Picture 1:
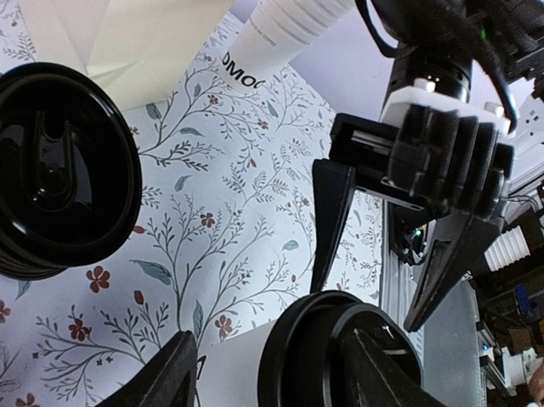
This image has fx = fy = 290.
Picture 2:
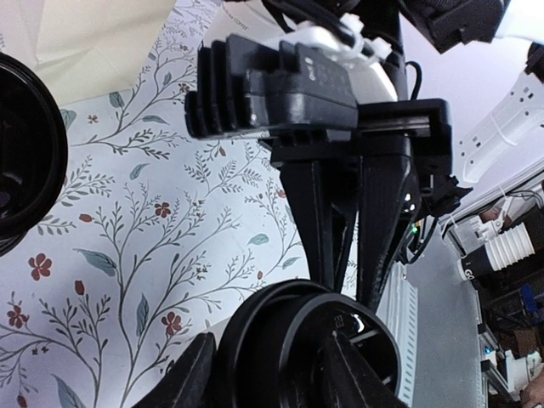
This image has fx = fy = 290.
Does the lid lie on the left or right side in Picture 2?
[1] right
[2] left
[2]
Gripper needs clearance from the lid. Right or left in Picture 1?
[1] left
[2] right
[2]
